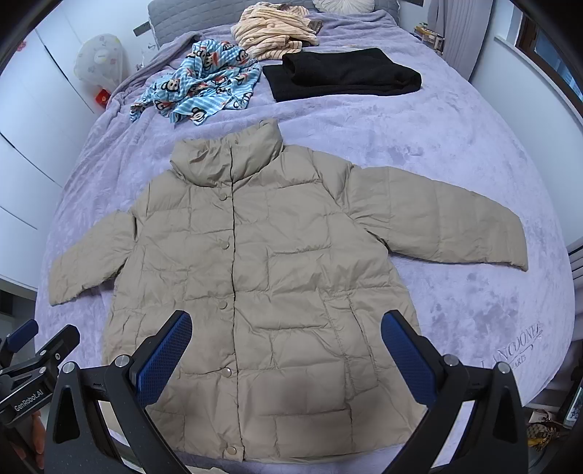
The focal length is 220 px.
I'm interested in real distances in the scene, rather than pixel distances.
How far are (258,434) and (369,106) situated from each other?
69.0cm

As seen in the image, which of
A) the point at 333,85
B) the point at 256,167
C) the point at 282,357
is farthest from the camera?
the point at 333,85

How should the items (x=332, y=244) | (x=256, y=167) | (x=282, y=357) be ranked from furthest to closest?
(x=256, y=167), (x=332, y=244), (x=282, y=357)

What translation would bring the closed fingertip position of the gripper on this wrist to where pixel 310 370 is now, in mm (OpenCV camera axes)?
(31, 120, 130)

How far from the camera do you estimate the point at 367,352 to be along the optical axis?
265mm

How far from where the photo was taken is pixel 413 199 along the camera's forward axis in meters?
0.33

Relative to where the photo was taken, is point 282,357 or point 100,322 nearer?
point 282,357

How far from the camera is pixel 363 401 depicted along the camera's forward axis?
9.09 inches

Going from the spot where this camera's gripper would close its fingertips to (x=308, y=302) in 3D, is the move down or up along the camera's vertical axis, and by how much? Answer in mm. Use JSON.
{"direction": "down", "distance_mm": 38}

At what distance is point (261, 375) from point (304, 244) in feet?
0.65

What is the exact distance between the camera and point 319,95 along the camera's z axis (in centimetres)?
48.3

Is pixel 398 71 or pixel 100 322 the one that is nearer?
pixel 100 322

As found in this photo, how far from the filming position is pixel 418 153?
388mm

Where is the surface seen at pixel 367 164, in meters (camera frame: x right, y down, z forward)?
(0.159, -0.166, 0.396)

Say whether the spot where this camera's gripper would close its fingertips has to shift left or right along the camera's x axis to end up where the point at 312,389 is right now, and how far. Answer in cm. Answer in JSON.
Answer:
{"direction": "right", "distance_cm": 3.3}

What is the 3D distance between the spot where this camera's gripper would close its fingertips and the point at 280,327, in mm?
176

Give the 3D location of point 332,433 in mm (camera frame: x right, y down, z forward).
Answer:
(59, 236, 210)

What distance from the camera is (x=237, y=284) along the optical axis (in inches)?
12.93

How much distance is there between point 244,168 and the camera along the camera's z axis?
386 millimetres

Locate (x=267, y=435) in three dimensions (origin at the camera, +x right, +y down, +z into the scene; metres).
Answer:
(-0.023, 0.239, 0.212)

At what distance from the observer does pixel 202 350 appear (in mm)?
276

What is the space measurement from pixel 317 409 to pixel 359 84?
0.73 metres

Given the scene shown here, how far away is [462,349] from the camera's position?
0.813 ft

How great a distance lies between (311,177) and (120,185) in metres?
0.51

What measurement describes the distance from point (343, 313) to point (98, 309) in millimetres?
501

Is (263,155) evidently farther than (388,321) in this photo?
Yes

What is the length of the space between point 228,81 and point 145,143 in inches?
12.36
